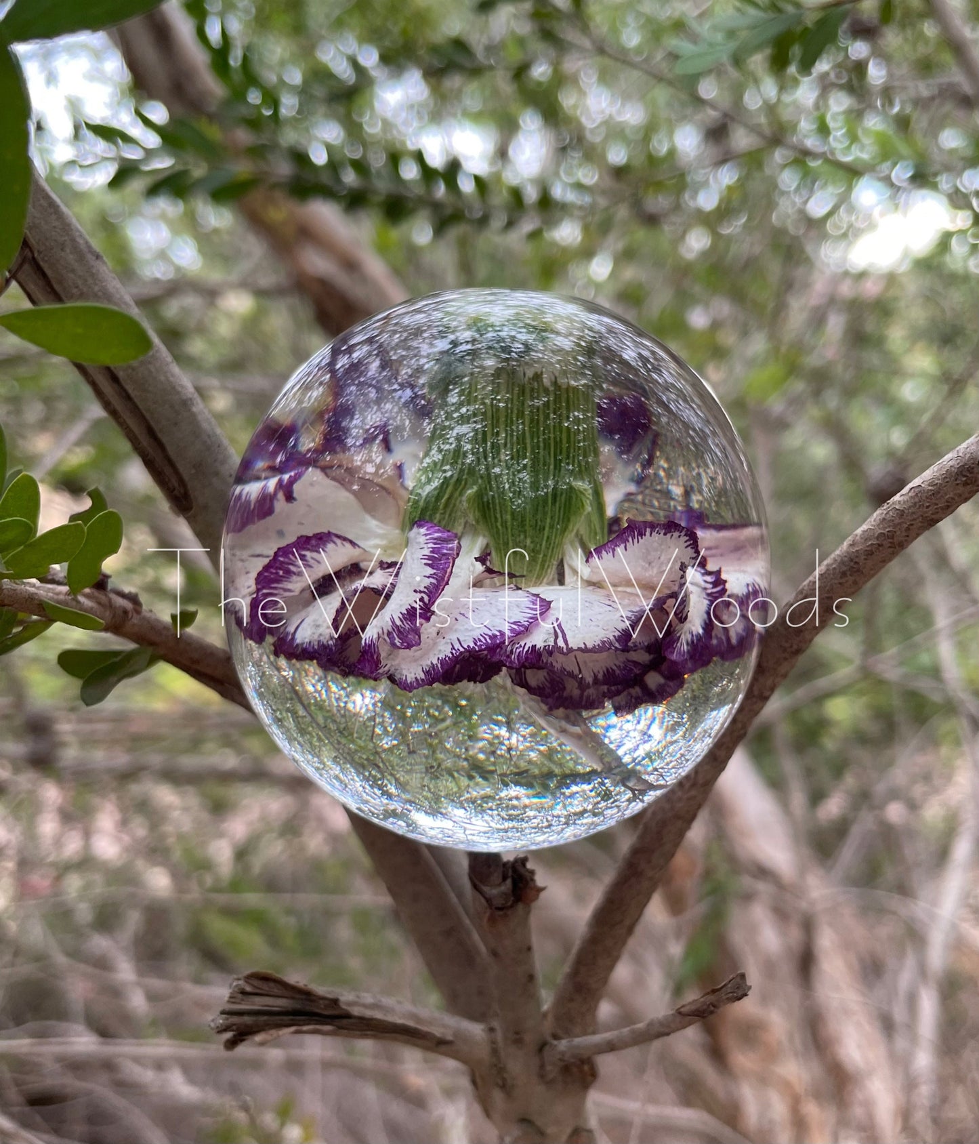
Q: Estimate the distance between the camera and the tree branch at (x=205, y=502). I need it in cm. Answer in JSON.
A: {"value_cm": 26.0}
Q: does the green calyx at (x=513, y=465) exceed 30cm in distance from the camera
Answer in JSON.
A: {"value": false}
Q: Which one is closer to the lens, the white and purple petal at (x=458, y=631) or the thin twig at (x=342, y=1018), in this image? Answer in JSON.
A: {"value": "white and purple petal"}
Q: Find the depth of the clear resin sphere at (x=494, y=568). I need it in cm. Answer in JSON.
A: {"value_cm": 20.7}
